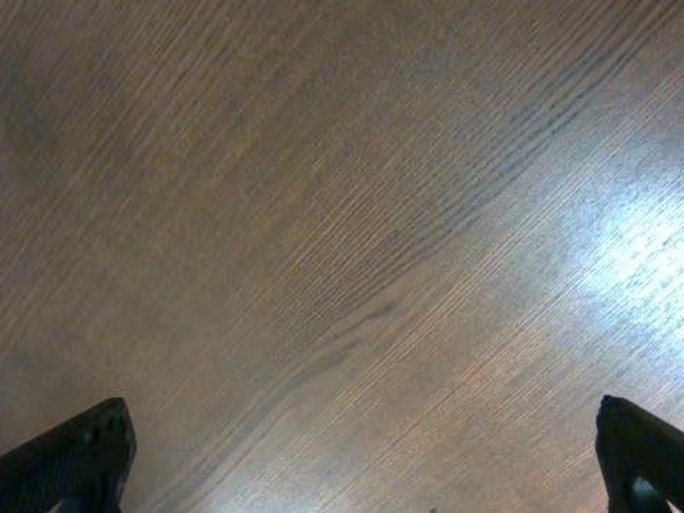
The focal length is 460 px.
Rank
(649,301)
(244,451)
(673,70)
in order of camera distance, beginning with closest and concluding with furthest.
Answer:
(673,70) < (649,301) < (244,451)

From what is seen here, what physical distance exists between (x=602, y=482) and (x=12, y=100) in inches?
18.08

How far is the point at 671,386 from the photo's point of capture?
30.6 centimetres

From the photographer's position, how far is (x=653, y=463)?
71 mm

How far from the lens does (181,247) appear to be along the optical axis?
0.947 feet

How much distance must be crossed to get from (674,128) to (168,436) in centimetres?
37.9

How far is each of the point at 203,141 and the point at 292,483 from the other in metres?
0.245

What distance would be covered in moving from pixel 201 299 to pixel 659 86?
0.982ft

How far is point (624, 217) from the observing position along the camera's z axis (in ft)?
0.901

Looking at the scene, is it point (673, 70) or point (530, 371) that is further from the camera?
point (530, 371)

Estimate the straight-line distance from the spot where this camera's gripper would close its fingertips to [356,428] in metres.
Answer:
0.242

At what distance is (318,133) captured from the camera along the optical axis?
26.7 cm

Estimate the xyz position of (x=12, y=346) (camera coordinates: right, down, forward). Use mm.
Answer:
(-219, 60, 311)

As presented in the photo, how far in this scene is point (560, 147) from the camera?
0.868 ft

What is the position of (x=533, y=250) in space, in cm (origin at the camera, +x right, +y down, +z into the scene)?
(11.9, -0.4, 28.2)

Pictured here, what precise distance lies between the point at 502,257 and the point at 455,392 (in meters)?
0.099

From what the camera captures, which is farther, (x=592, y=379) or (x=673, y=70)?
(x=592, y=379)

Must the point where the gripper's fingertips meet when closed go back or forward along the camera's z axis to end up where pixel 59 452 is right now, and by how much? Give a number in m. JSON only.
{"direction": "back", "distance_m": 0.018}

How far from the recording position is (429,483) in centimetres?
33.3

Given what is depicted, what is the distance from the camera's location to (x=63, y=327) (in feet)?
1.004

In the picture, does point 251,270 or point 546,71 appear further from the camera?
point 251,270

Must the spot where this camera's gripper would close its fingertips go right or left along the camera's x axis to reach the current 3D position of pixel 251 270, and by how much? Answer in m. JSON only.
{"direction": "left", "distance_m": 0.059}

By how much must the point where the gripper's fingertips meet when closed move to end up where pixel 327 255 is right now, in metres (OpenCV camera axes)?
(-0.012, -0.035, 0.193)

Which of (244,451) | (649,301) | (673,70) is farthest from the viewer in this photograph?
(244,451)

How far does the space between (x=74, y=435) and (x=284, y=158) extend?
21.0cm

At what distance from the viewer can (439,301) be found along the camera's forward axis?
294 mm

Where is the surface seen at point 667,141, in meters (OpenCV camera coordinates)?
(0.190, -0.067, 0.262)
